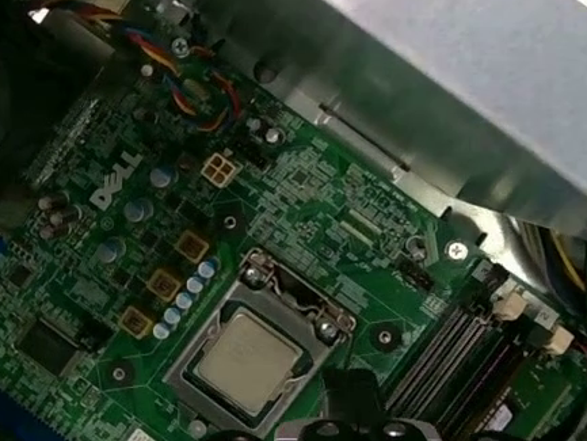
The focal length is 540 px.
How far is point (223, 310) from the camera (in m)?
0.206
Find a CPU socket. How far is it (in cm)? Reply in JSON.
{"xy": [273, 330], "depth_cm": 20.6}
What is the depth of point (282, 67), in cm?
18.4
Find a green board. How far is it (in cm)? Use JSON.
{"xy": [312, 208], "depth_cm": 21.1}
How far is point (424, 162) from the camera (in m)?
0.163
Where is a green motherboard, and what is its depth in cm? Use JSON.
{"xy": [119, 318], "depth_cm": 20.4}
